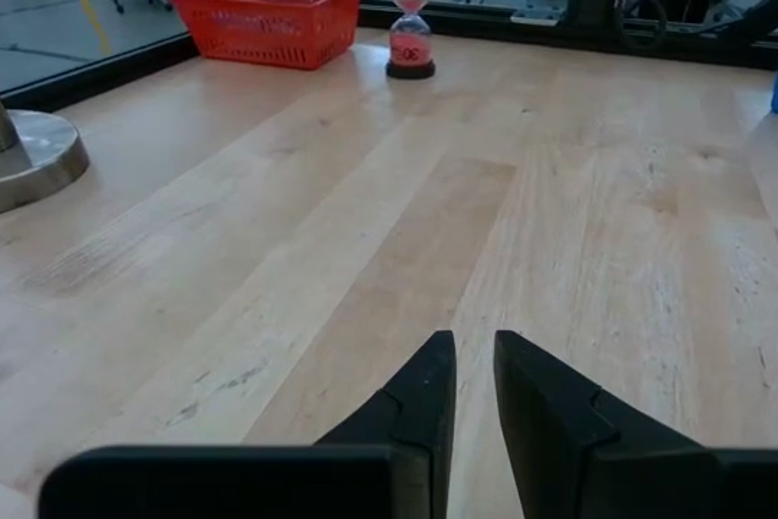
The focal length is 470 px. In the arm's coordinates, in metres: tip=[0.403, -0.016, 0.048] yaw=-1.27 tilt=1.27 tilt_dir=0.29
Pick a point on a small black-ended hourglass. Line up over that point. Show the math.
Small black-ended hourglass: at (412, 65)
Spot straight below the gripper: (452, 469)
Offset right in the picture ≈ -0.024 m
Offset up in the picture ≈ 0.356 m
Picture right, in the arm's axes = (cos(yaw), sin(yaw)) = (cos(-1.27), sin(-1.27)) = (0.296, -0.955)
Picture up, in the arm's axes = (-sin(yaw), cos(yaw)) = (0.955, 0.296)
Move = offset right × picture right + offset up × picture up = -0.024 × (0.296, -0.955) + 0.356 × (0.955, 0.296) = (0.333, 0.128) m
New position = tip + move = (0.403, -0.016) + (0.333, 0.128) = (0.736, 0.112) m
Distance to move = √(0.333² + 0.128²) = 0.357 m
Lined up before the move (within 0.02 m)? 0.357 ≥ 0.02, so no
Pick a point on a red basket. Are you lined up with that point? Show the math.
Red basket: at (294, 33)
Spot straight below the gripper: (452, 469)
Offset right in the picture ≈ -0.129 m
Offset up in the picture ≈ 0.374 m
Picture right, in the arm's axes = (cos(yaw), sin(yaw)) = (cos(-1.27), sin(-1.27)) = (0.296, -0.955)
Picture up, in the arm's axes = (-sin(yaw), cos(yaw)) = (0.955, 0.296)
Move = offset right × picture right + offset up × picture up = -0.129 × (0.296, -0.955) + 0.374 × (0.955, 0.296) = (0.319, 0.234) m
New position = tip + move = (0.403, -0.016) + (0.319, 0.234) = (0.722, 0.218) m
Distance to move = √(0.319² + 0.234²) = 0.396 m
Lined up (within 0.02 m)? 0.396 ≥ 0.02, so no
